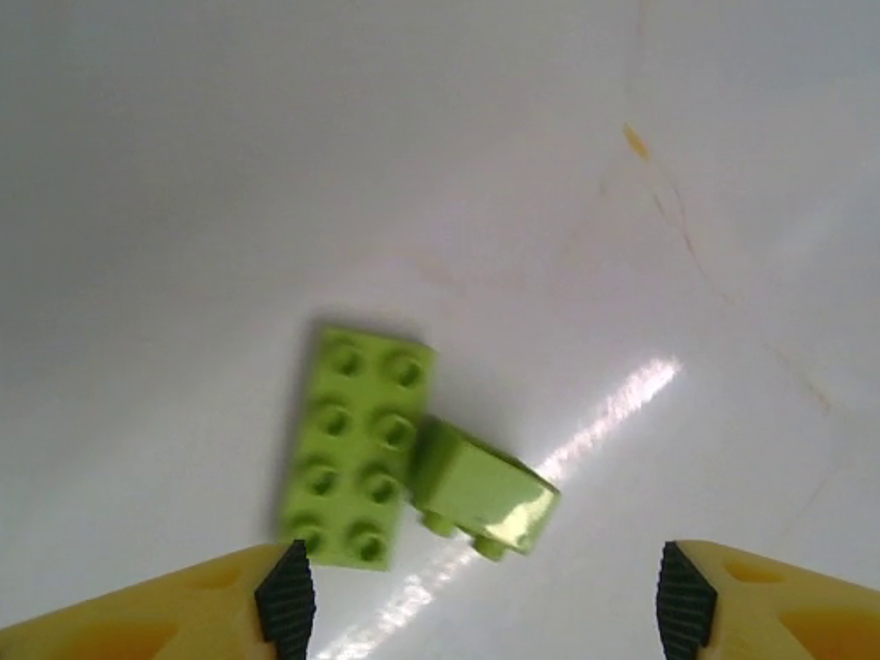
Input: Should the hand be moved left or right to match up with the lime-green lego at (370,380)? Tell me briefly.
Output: Left!
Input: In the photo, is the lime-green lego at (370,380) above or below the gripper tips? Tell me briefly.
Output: The lime-green lego at (370,380) appears above the gripper tips in the photo.
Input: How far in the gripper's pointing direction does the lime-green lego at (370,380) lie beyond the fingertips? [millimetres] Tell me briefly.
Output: Estimated 87 mm.
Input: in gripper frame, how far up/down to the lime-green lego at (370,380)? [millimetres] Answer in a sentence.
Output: You'd move 20 mm down.
